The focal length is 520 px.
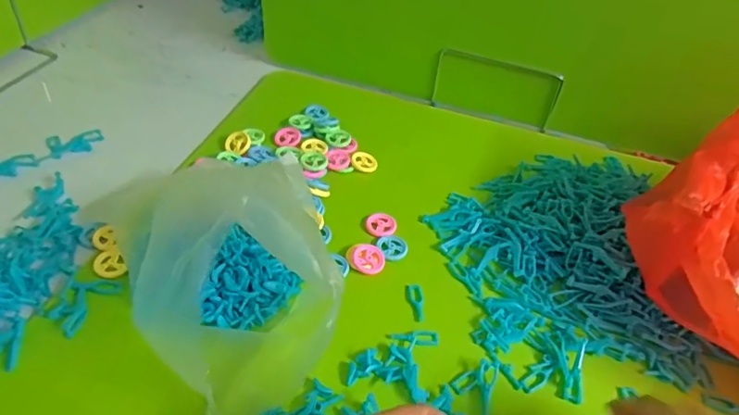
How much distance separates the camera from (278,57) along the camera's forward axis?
0.692 metres

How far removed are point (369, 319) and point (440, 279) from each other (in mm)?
76

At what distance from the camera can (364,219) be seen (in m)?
0.505

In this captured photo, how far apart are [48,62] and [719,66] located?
0.856 meters

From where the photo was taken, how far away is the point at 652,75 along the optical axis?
0.730 metres

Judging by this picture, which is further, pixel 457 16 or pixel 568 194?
pixel 457 16

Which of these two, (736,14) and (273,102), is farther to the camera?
(736,14)

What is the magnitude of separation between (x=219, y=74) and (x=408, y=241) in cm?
35.3

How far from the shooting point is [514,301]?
1.463 ft

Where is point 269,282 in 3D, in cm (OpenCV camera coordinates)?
(-8.2, 6.1, 42.9)

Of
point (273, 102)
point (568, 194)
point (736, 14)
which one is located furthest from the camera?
point (736, 14)

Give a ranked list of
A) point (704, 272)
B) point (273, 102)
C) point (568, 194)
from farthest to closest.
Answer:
point (273, 102) → point (568, 194) → point (704, 272)

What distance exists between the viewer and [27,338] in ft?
1.229

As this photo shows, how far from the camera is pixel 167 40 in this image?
0.700 metres

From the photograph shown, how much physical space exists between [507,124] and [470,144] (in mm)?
74

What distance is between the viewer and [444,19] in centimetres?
73.1

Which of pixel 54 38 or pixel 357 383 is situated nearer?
pixel 357 383

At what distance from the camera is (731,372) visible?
16.36 inches

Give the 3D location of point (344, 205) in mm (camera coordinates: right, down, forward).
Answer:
(-25, -2, 517)

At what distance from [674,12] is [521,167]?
13.59 inches

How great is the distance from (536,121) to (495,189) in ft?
0.461

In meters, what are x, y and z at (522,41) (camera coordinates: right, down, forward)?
(0.222, -0.241, 0.759)

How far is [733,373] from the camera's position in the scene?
41.5cm
